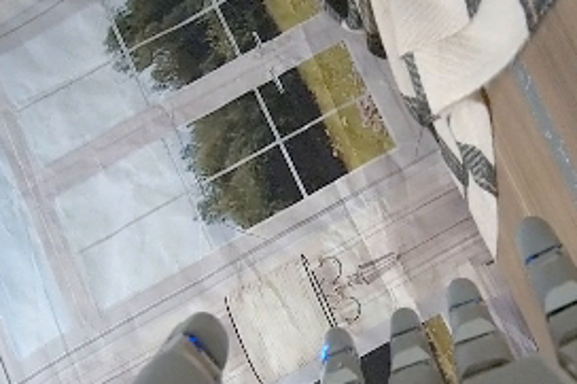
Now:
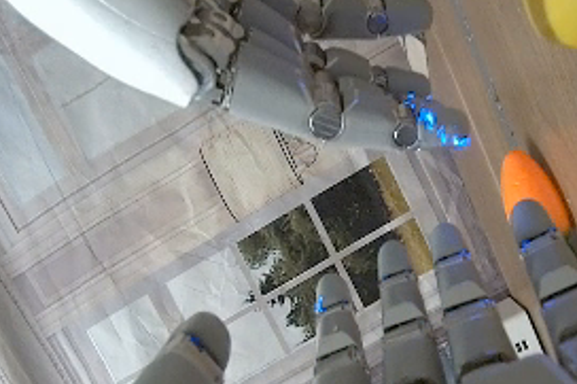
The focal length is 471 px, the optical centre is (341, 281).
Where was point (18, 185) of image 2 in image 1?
[19, 337]
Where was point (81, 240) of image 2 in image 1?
out of view
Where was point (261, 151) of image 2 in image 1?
[297, 305]
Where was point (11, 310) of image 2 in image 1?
out of view
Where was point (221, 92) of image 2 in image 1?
moved
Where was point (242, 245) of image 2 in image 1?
out of view
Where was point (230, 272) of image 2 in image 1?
out of view
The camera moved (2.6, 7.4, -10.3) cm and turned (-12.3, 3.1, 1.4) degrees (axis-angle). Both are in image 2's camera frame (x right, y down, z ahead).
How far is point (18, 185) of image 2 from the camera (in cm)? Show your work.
In image 1: (19, 337)
Lens distortion: small, but non-square pixels can throw off triangulation
Estimated depth ≈ 67.4 cm
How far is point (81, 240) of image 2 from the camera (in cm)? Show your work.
In image 1: out of view, so can't triangulate
Estimated depth ≈ 67.9 cm
